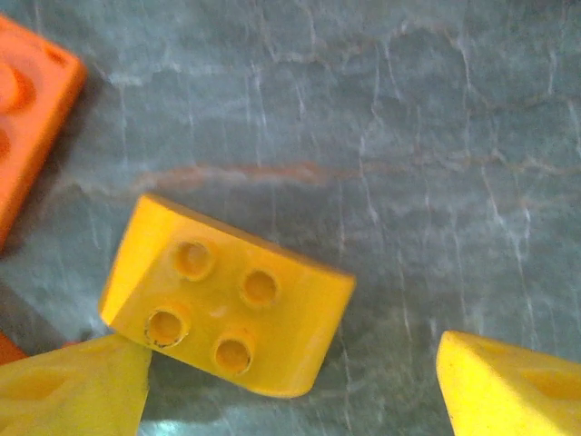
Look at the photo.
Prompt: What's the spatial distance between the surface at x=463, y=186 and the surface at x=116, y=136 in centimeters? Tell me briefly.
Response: Estimated: 9.9 cm.

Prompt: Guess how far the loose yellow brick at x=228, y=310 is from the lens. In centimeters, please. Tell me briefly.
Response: Maybe 8.1 cm.

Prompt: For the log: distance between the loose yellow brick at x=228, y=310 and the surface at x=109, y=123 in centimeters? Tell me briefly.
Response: The distance is about 6.4 cm.

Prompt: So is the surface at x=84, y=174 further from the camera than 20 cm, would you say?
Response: No.

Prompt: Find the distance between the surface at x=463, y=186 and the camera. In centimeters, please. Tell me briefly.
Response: The depth is 9.9 cm.

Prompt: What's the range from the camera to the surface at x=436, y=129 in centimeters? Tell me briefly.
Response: The depth is 9.9 cm.

